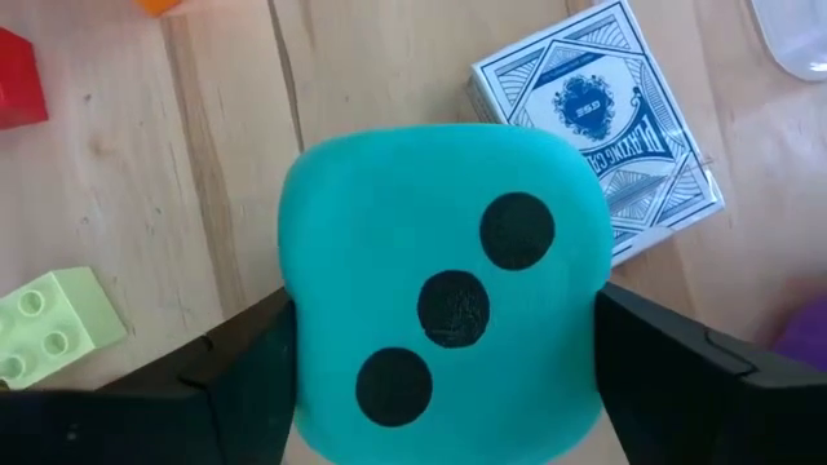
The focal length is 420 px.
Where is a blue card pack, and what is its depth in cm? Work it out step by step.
Position in the image: (573, 84)
Opposite edges: (539, 32), (647, 247)
Span in pixels = sqrt((647 - 539)^2 + (247 - 32)^2) = 241 px
True span ≈ 9.0 cm
Distance from the camera = focal length * true span / span in pixels = 420 * 9.0 / 241 = 15.7 cm
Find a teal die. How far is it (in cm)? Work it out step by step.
Position in the image: (446, 227)
Opposite edges: (292, 294), (595, 294)
Span in pixels = 595 - 292 = 303 px
True span ≈ 6.6 cm
Distance from the camera = focal length * true span / span in pixels = 420 * 6.6 / 303 = 9.1 cm
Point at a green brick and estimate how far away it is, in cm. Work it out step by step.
Position in the image: (61, 323)
Opposite edges: (27, 285), (68, 364)
Span in pixels = sqrt((68 - 27)^2 + (364 - 285)^2) = 89 px
True span ≈ 3.1 cm
Distance from the camera = focal length * true span / span in pixels = 420 * 3.1 / 89 = 14.6 cm
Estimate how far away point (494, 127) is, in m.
0.093
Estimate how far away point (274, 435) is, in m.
0.081
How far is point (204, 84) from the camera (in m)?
0.167
